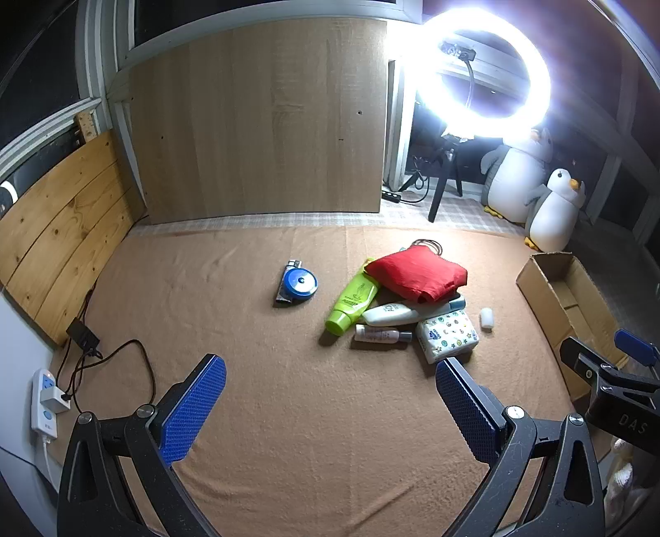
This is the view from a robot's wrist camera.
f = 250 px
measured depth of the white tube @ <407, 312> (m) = 0.302
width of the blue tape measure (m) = 0.049
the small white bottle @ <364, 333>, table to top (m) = 0.020
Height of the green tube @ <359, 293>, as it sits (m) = 0.025
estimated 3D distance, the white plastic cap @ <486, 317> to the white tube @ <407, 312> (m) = 0.135
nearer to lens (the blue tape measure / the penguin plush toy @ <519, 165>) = blue tape measure
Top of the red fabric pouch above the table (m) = 0.060
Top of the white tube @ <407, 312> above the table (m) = 0.036
